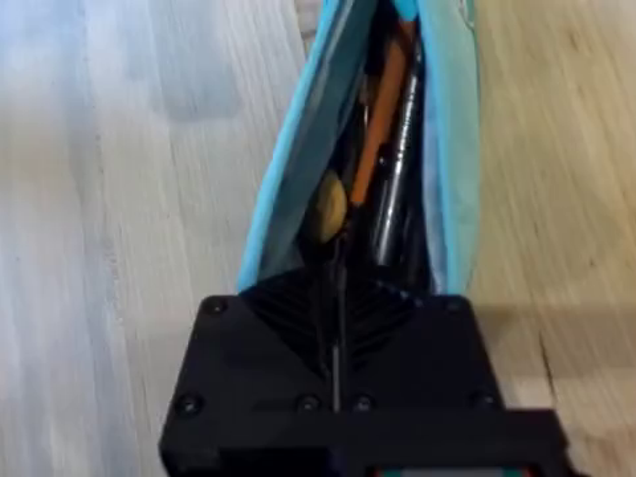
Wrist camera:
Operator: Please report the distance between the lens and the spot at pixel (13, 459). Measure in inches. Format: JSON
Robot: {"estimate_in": 11.5}
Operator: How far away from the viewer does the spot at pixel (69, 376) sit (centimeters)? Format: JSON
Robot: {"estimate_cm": 29.1}
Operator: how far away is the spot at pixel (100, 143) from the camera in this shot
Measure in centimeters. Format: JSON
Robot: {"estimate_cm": 30.5}
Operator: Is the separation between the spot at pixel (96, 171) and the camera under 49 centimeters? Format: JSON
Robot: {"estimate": true}
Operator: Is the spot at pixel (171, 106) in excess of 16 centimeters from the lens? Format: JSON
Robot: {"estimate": true}
